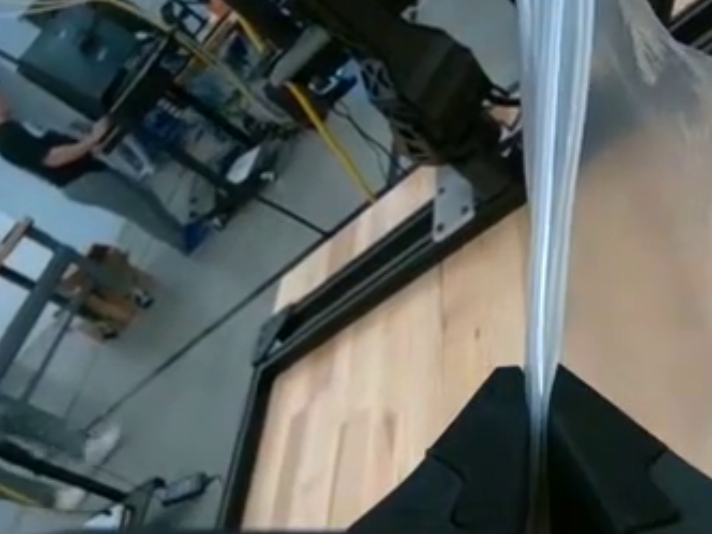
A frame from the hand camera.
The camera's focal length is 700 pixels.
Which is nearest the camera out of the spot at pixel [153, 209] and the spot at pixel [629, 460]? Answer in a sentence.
The spot at pixel [629, 460] is nearer the lens.
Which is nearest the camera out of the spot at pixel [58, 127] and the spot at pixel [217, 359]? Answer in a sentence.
The spot at pixel [217, 359] is nearer the lens.
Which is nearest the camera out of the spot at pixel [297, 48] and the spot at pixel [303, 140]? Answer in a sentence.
The spot at pixel [297, 48] is nearer the lens.
